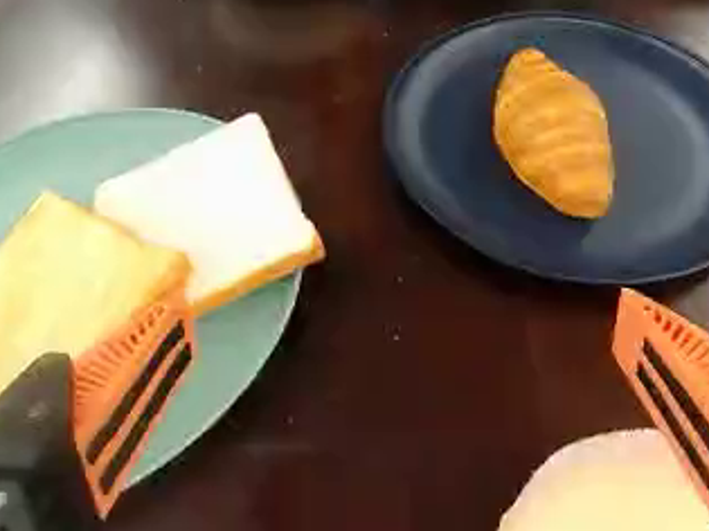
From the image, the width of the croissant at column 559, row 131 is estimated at 99 mm.
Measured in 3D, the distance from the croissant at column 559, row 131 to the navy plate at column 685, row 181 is 97 mm.
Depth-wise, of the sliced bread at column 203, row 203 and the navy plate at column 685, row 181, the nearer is the sliced bread.
